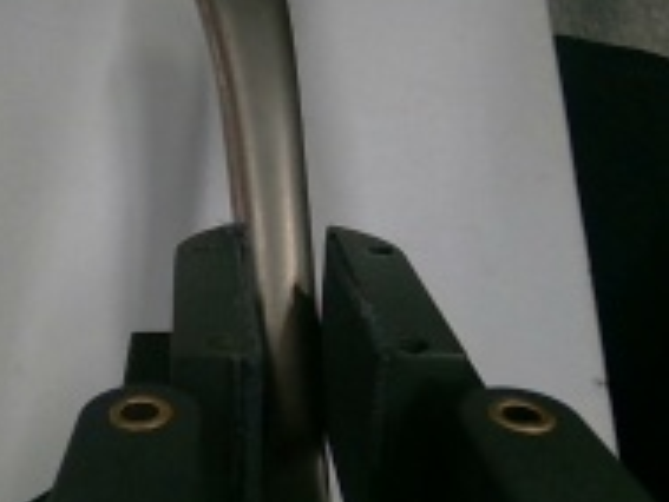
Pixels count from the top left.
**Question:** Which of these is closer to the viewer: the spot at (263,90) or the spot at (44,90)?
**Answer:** spot at (263,90)

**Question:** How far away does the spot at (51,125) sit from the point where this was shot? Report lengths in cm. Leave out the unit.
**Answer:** 16.9

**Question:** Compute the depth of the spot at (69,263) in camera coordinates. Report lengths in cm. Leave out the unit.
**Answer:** 15.4

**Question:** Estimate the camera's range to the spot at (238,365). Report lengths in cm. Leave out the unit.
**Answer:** 7.6

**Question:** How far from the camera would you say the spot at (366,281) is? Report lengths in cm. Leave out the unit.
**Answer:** 9.0

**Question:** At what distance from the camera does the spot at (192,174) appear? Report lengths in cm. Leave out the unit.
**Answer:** 17.1

